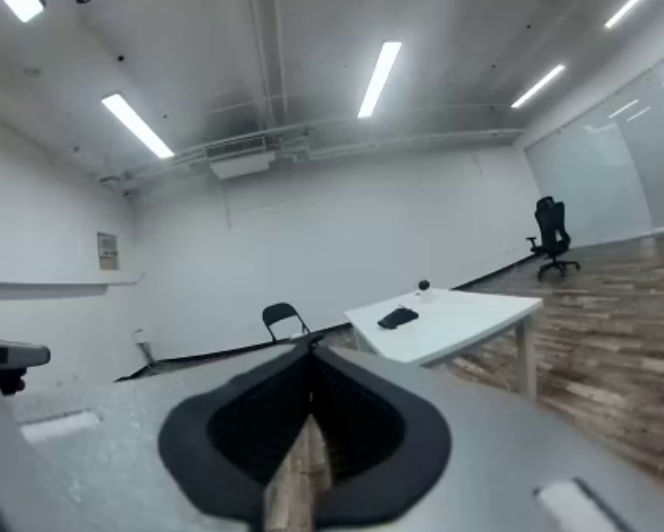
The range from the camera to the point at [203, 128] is two hundred sixty-one centimetres.
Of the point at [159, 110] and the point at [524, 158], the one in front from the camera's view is the point at [159, 110].
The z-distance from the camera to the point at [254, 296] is three hundred forty-four centimetres.
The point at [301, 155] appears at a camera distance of three hundred twenty-five centimetres.
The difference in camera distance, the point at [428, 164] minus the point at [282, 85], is one hundred sixty-two centimetres.
